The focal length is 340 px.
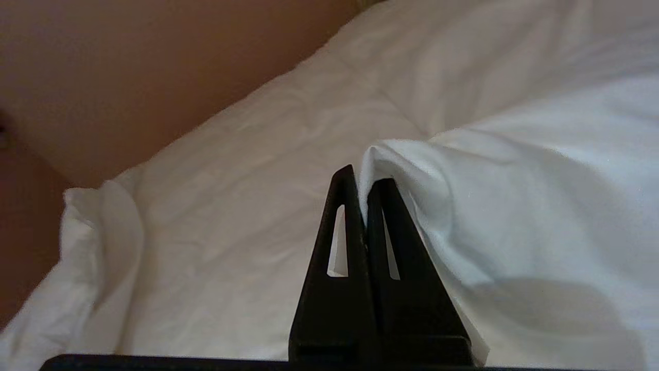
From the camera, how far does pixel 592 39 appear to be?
0.425m
